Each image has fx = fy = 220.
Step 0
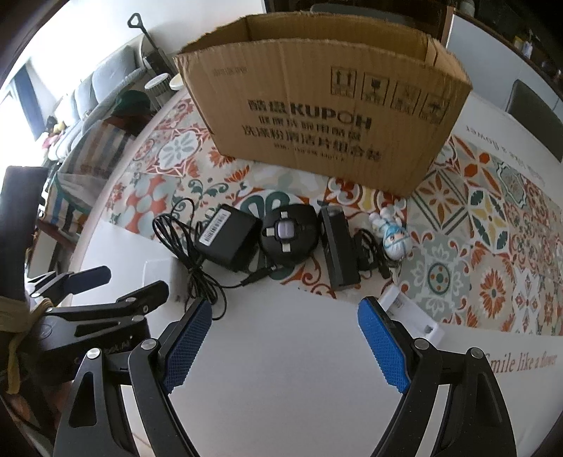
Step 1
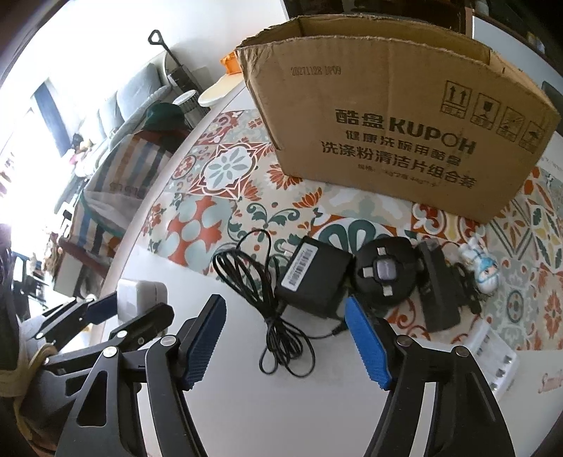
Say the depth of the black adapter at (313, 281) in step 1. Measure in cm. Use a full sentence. The depth at the black adapter at (313, 281) in step 1 is 14.9 cm.
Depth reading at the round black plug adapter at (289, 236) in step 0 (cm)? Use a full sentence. The round black plug adapter at (289, 236) in step 0 sits 18.1 cm from the camera.
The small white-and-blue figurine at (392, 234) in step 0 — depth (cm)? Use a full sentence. The small white-and-blue figurine at (392, 234) in step 0 sits 16.8 cm from the camera.
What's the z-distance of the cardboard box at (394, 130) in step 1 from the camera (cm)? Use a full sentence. The image puts the cardboard box at (394, 130) in step 1 at a depth of 12.2 cm.
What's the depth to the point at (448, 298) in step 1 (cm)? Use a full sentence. Seen from the camera, the point at (448, 298) in step 1 lies at a depth of 12.0 cm.
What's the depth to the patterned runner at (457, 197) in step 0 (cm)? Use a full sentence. The image puts the patterned runner at (457, 197) in step 0 at a depth of 20.4 cm.
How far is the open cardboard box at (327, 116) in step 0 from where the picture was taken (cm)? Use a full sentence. The depth at the open cardboard box at (327, 116) in step 0 is 14.7 cm.
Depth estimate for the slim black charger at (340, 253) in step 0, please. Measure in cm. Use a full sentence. The depth of the slim black charger at (340, 253) in step 0 is 17.1 cm.
